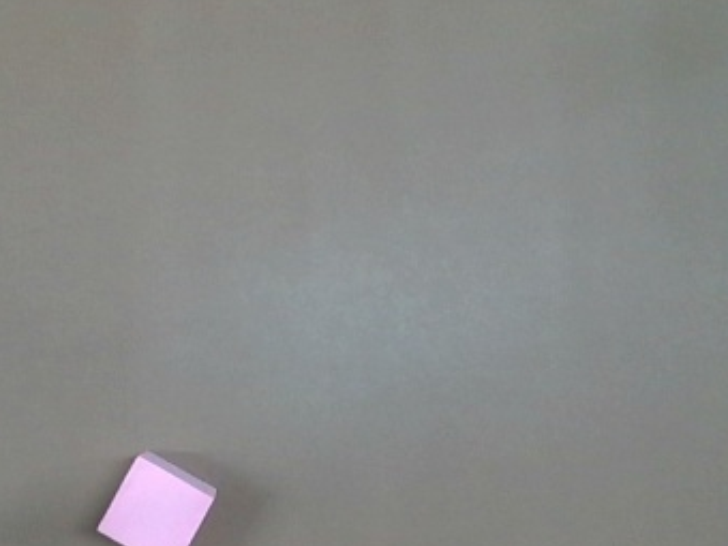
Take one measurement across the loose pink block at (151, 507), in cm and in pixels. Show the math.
Actual size ≈ 6.5 cm
Edge pixels: (116, 488), (197, 532)
Apparent size = √((197 - 116)² + (532 - 488)²) = 92 px
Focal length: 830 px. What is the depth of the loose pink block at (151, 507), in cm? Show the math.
Depth = focal length × actual size / apparent size = 830 × 6.5 / 92 = 58.6 cm
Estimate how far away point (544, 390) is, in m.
0.652
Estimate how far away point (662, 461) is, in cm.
65.3
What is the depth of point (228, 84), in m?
0.648
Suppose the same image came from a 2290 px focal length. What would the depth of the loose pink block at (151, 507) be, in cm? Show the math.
Depth = focal length × actual size / apparent size = 2290 × 6.5 / 92 = 161.8 cm
